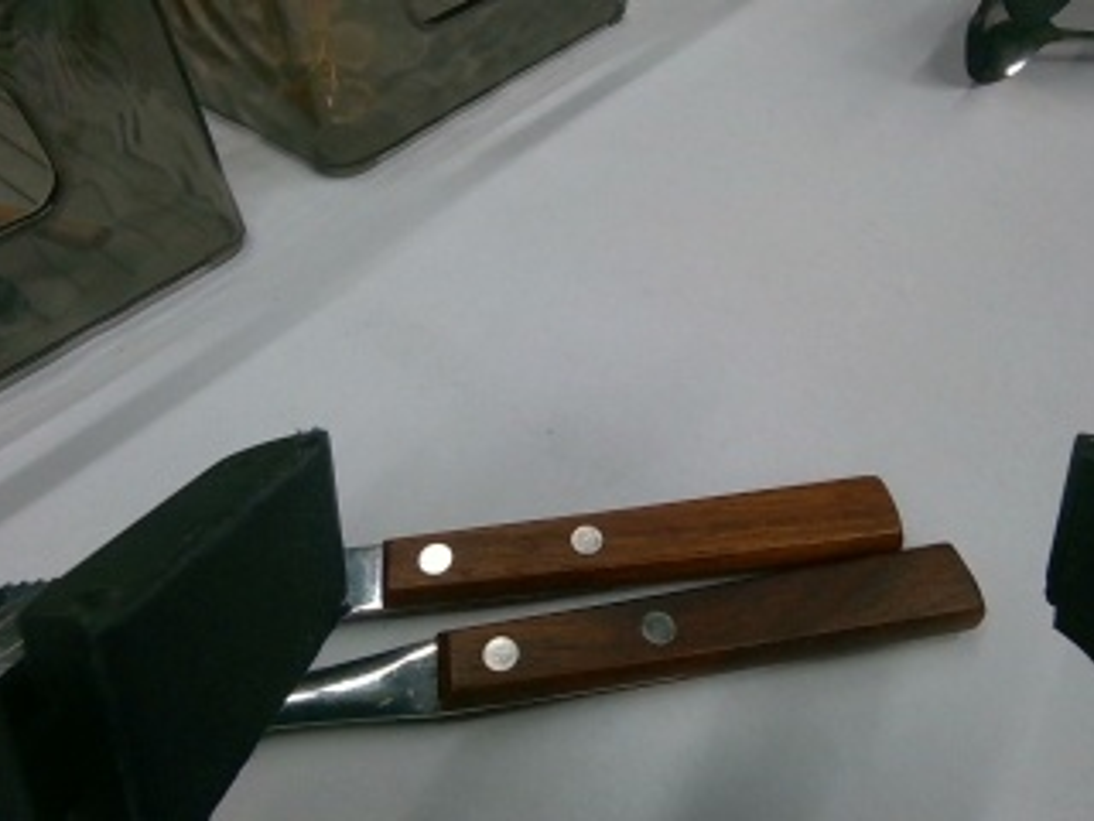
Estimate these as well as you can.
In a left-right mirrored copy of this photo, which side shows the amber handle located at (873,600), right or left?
Left
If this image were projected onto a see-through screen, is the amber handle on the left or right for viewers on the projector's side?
Right
